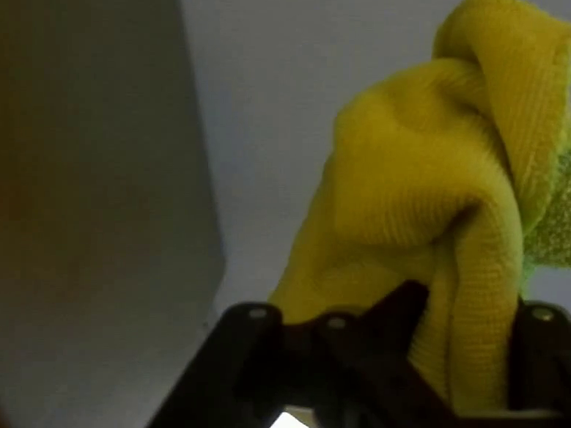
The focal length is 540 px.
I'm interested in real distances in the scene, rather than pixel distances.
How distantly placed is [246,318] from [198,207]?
1.048ft

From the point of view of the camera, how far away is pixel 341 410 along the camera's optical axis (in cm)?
10.8

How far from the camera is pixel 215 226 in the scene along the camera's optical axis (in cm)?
47.6

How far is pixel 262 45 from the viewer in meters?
0.39

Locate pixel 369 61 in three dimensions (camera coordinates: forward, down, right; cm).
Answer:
(37.8, -10.9, 6.0)

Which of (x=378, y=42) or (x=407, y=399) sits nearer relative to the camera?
(x=407, y=399)

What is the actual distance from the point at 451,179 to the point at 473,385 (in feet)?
0.16

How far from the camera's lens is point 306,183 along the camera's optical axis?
44.4 centimetres

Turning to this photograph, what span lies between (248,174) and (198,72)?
9.0 centimetres

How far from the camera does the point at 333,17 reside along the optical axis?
0.37 m

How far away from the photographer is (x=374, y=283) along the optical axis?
0.484ft

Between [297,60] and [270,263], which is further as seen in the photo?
[270,263]

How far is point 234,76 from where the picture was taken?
1.331 ft

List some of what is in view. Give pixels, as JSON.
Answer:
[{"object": "towel", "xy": [422, 185]}]

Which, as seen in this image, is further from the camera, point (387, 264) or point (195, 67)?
point (195, 67)

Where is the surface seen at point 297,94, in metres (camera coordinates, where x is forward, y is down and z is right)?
(0.403, -0.089, 0.010)

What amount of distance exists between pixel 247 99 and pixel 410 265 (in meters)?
0.30

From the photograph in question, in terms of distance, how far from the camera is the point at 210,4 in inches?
14.93
